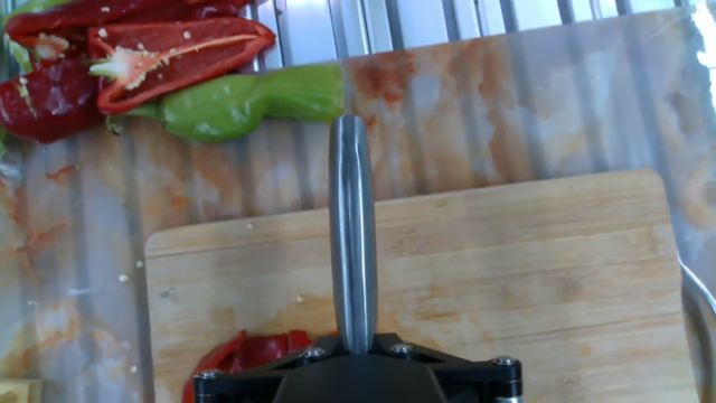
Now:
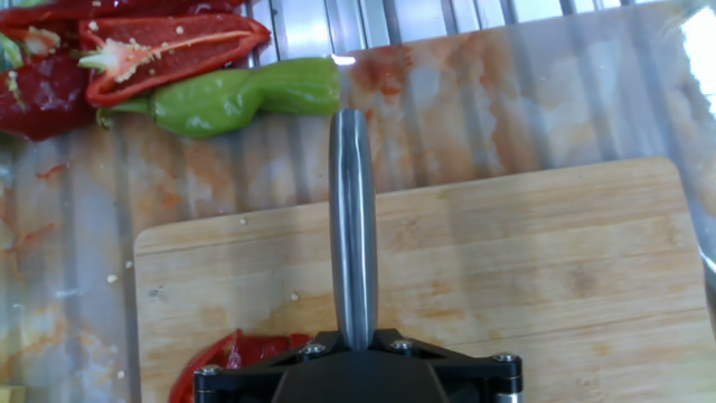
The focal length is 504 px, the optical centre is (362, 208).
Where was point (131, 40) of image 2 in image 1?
[139, 47]
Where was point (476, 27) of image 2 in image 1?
[477, 34]
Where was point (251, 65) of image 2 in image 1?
[256, 68]
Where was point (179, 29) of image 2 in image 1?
[186, 34]
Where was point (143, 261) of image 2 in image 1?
[154, 263]
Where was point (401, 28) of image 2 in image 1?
[403, 33]
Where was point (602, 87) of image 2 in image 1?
[596, 99]
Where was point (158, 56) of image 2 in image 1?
[166, 62]
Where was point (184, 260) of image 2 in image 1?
[194, 262]
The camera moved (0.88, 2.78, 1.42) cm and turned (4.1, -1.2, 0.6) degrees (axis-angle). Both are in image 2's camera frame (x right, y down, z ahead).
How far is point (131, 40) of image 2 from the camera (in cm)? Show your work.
Match in image 1: (139, 47)
Lens distortion: small
With the camera's turn undone = (139, 47) rotated by (-4.1, 1.2, -0.6) degrees = (154, 89)
Shift in y = 89 - 40 = 49 px
Pixels from centre = 89 - 208 = -119 px
Depth = (focal length * move down - pixels from centre * move ahead) / shift = (504 * 2.78 - (-119) * 1.42) / 49 = (1401.12 - (-168.98)) / 49 = 1570.1 / 49 = 32.0 cm
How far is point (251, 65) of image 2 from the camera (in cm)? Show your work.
Match in image 1: (256, 68)
Lens distortion: small
With the camera's turn undone = (256, 68) rotated by (-4.1, 1.2, -0.6) degrees = (267, 108)
Shift in y = 108 - 65 = 43 px
Pixels from centre = 108 - 208 = -100 px
Depth = (focal length * move down - pixels from centre * move ahead) / shift = (504 * 2.78 - (-100) * 1.42) / 43 = (1401.12 - (-142)) / 43 = 1543.12 / 43 = 35.9 cm
